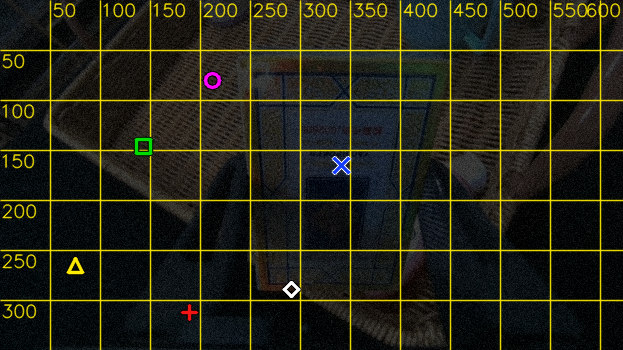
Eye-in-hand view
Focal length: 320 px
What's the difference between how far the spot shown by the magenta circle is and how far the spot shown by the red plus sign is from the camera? Looks like 268 mm.
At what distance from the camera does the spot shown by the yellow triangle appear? Looks like 294 mm.
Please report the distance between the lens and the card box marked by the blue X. It's roughly 115 mm from the lens.
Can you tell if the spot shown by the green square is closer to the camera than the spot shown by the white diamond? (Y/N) N.
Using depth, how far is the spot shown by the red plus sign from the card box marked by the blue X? Just about 68 mm.
